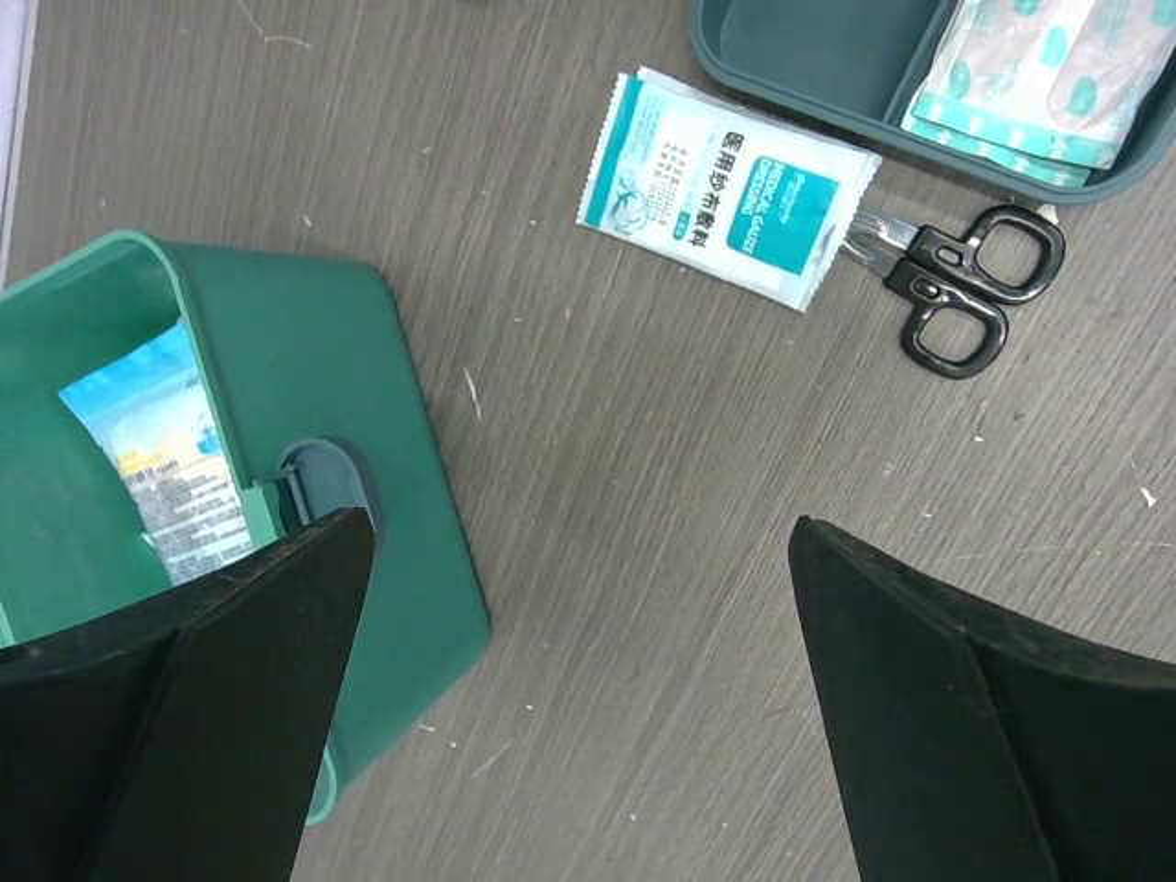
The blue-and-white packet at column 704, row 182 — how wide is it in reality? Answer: 5.9 cm
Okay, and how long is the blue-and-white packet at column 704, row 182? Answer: 10.3 cm
